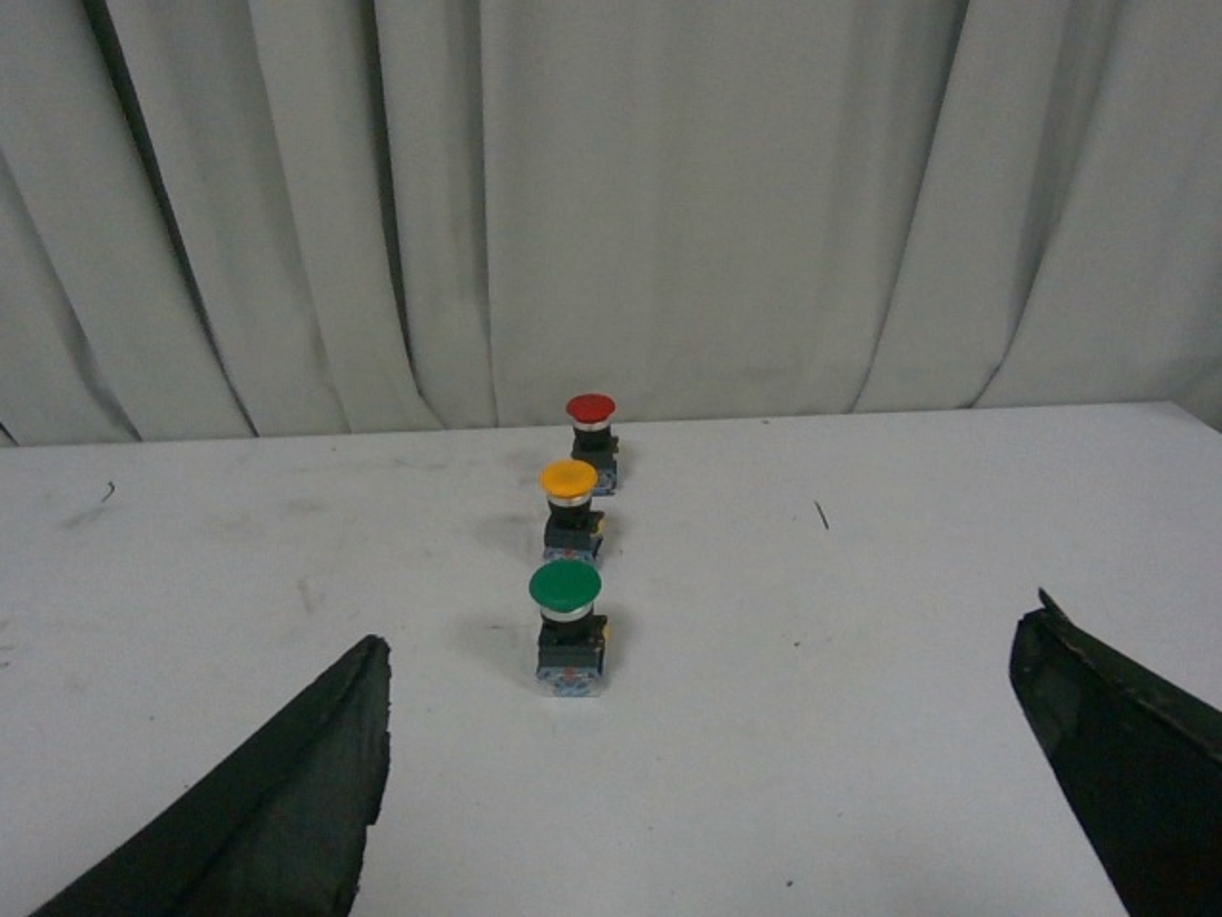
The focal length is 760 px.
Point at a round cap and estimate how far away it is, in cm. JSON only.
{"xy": [569, 478], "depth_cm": 49.8}
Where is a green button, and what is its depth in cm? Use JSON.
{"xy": [562, 583], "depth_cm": 40.4}
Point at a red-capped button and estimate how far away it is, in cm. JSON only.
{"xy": [587, 409], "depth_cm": 58.2}
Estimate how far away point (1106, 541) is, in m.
0.55
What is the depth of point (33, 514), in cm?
61.7
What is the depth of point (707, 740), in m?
0.41
